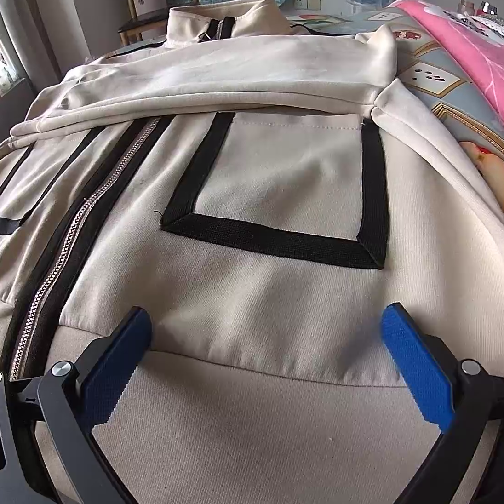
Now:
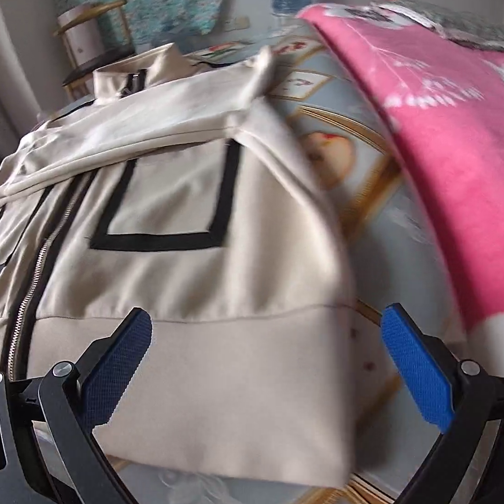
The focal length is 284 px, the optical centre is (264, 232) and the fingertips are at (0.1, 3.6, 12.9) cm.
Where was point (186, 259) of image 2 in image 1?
[330, 279]
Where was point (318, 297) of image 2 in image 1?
out of view
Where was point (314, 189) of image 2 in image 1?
[501, 214]
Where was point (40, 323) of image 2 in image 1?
[65, 335]
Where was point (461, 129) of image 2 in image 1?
out of view
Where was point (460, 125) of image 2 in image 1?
out of view
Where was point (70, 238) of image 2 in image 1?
[125, 205]
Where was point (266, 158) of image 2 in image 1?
[431, 157]
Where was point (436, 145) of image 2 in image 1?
out of view
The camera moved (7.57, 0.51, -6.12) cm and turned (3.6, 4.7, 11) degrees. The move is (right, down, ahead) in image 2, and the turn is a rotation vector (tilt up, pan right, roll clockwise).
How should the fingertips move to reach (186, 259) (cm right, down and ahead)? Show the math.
Match in image 1: (330, 279)
Lens distortion: small
With the camera's turn undone = (330, 279) rotated by (-3.6, -4.7, -11) degrees = (316, 285)
Shift in x = 316 - 186 = 130 px
Pixels from centre = 316 - 264 = 52 px
Depth = (focal length * move right - pixels from centre * move ahead) / shift = (284 * 7.57 - 52 * (-6.12)) / 130 = (2149.88 - (-318.24)) / 130 = 2468.12 / 130 = 19.0 cm
Right of the camera = (x - centre x) * depth / focal length = (186 - 264) * 19.0 / 284 = -5.2 cm
Down from the camera = (y - centre y) * depth / focal length = (259 - 232) * 19.0 / 284 = 1.8 cm
Offset = (right, down, depth) - fingertips = (-5.2, 1.8, 19.0) - (0.1, 3.6, 12.9) = (-5.3, -1.8, 6.1) cm
Is that point where the fingertips would close? no
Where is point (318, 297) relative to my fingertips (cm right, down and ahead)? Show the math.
Match in image 1: out of view, so can't triangulate
Estimated depth: about 13.7 cm
Right of the camera = (x - centre x) * depth / focal length = (318 - 264) * 13.7 / 284 = 2.6 cm
Down from the camera = (y - centre y) * depth / focal length = (297 - 232) * 13.7 / 284 = 3.1 cm
Offset = (right, down, depth) - fingertips = (2.6, 3.1, 13.7) - (0.1, 3.6, 12.9) = (2.5, -0.5, 0.8) cm
Is that point where the fingertips would close? maybe
